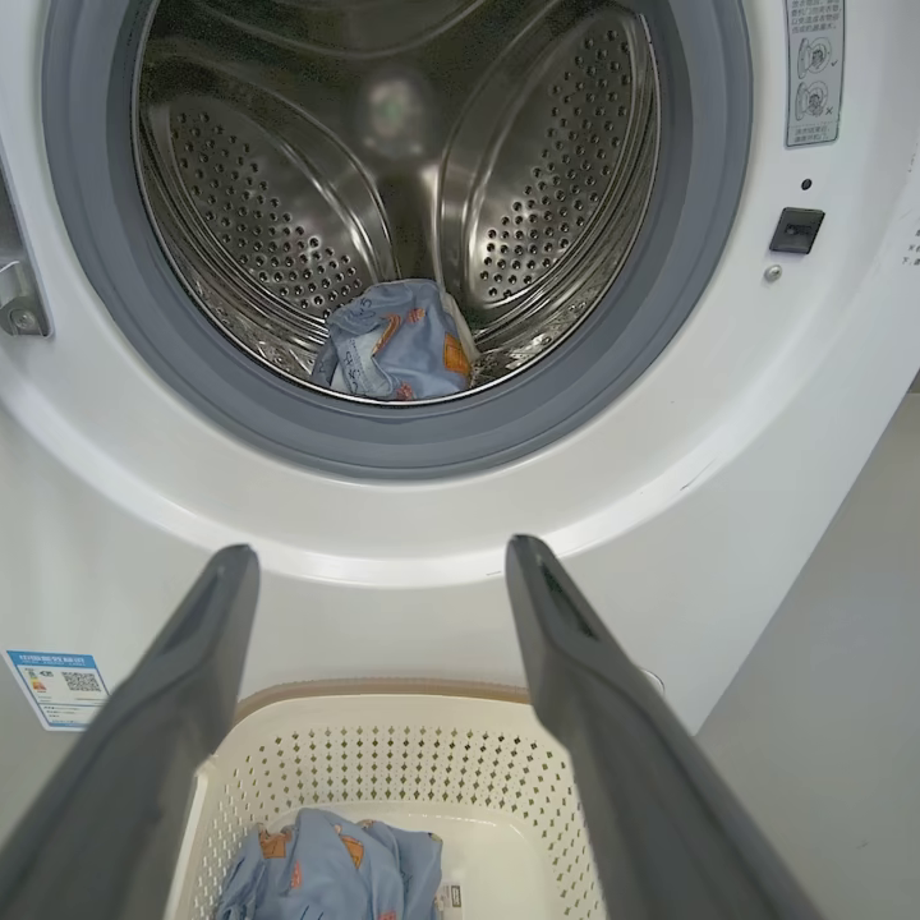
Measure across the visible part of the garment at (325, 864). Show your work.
Actual size ≈ 14.2 cm
Endpoints: (234, 864), (440, 864)
Apparent size = 440 - 234 = 206 px
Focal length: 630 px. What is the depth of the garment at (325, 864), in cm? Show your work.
Distance = focal length × actual size / apparent size = 630 × 14.2 / 206 = 43.4 cm
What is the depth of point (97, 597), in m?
0.419
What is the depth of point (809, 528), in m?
0.396
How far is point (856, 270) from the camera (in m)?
0.303
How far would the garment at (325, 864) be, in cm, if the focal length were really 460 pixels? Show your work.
Distance = focal length × actual size / apparent size = 460 × 14.2 / 206 = 31.7 cm
